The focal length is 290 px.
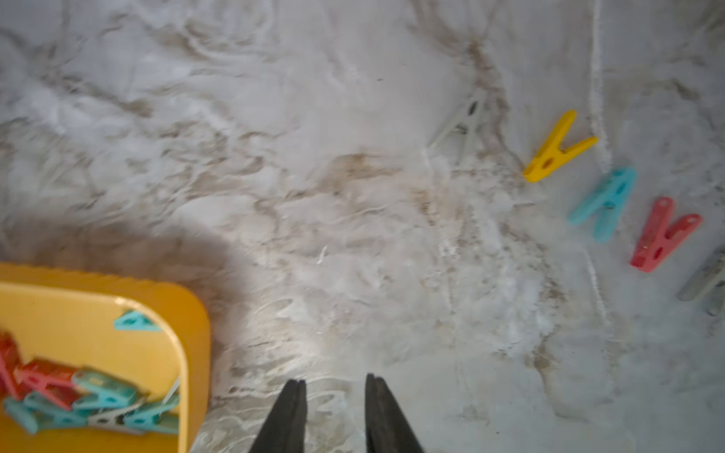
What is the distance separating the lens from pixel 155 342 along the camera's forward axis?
0.254m

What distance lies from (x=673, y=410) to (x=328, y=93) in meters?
0.403

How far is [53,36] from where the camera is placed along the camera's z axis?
8.55 inches

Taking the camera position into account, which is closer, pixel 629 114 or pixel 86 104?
pixel 86 104

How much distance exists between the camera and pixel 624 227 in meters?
0.266

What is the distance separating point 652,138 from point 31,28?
508 mm

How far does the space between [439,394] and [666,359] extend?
0.200 metres

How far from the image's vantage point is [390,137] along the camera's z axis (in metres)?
0.244

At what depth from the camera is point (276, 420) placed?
0.074 m

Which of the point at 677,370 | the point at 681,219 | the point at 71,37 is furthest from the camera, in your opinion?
the point at 677,370

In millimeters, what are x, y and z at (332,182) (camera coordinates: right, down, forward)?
(-26, -35, 246)

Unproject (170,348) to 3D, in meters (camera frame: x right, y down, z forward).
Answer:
(-0.177, 0.105, 0.256)

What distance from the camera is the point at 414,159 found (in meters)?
0.247

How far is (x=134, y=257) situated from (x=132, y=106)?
12.1 centimetres

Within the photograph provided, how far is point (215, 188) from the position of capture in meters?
0.241

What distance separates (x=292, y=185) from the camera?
0.244m

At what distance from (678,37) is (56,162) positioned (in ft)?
1.675

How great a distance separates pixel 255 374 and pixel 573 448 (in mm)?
304

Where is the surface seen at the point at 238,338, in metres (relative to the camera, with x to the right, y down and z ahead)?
(-0.114, 0.095, 0.260)

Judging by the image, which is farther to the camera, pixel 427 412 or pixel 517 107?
pixel 427 412

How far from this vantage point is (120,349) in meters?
0.253

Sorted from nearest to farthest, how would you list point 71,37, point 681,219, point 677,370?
point 71,37
point 681,219
point 677,370
